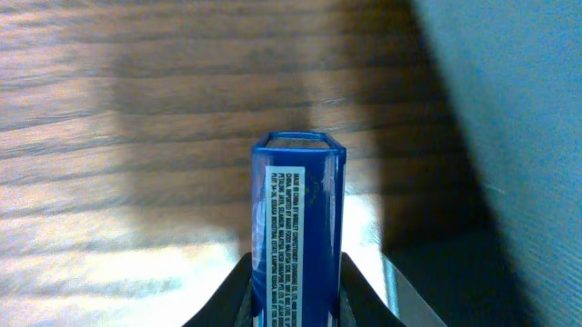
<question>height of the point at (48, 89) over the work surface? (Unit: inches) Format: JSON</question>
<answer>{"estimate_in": 0.0}</answer>
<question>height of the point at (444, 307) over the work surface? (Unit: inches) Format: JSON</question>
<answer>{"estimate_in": 1.4}</answer>
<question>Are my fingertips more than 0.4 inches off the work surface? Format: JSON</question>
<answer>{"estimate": true}</answer>
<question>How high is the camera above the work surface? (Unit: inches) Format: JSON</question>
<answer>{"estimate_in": 4.2}</answer>
